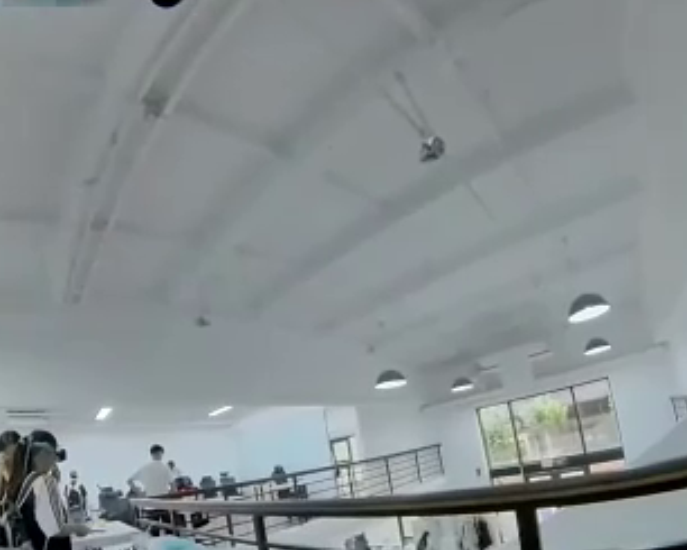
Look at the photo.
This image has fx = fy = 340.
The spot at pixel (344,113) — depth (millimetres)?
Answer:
About 2791 millimetres.
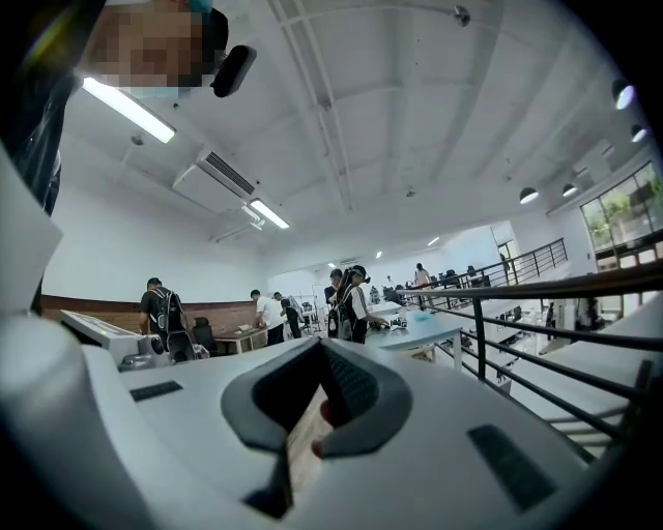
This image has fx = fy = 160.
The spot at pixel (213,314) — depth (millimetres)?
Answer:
About 2712 millimetres.
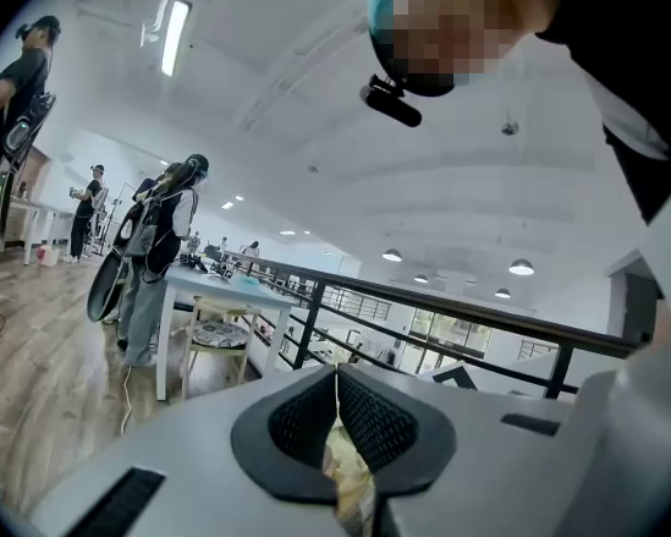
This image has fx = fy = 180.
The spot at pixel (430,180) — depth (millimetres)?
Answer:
About 3406 millimetres.
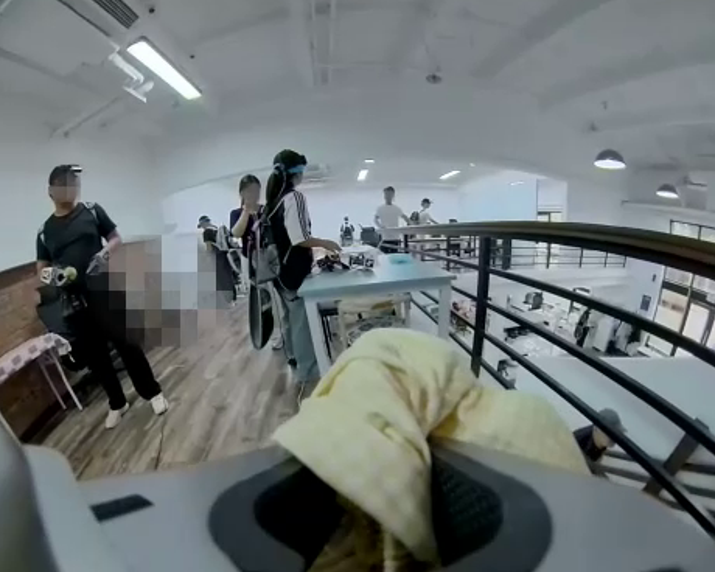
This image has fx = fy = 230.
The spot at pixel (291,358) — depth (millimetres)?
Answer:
About 1761 millimetres.
